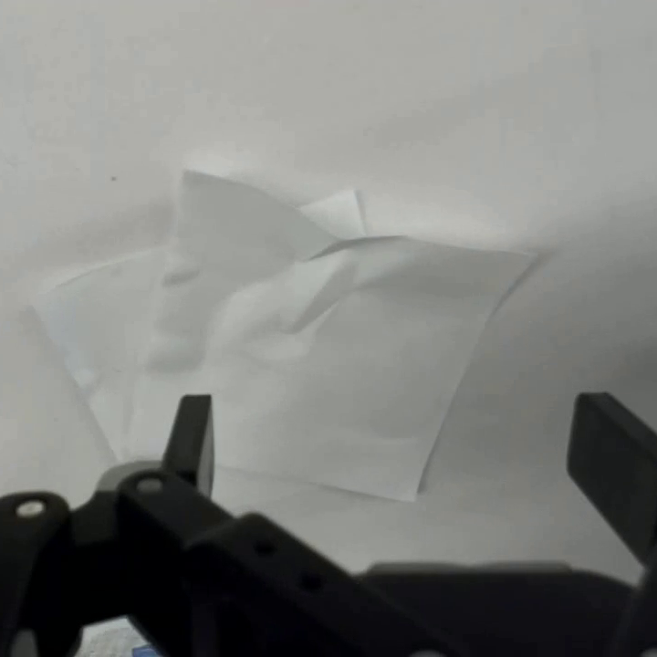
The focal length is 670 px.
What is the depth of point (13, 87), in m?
0.212
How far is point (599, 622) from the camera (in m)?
0.086
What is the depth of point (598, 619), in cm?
8.6
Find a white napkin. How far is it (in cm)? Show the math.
Position in the image: (316, 322)
Endpoints: (44, 297), (467, 360)
Size in the image = √((467 − 44)² + (360 − 297)²) = 428 px
Real size ≈ 16.3 cm
Depth = focal length × real size ÷ size in the image = 670 × 16.3 ÷ 428 = 25.5 cm
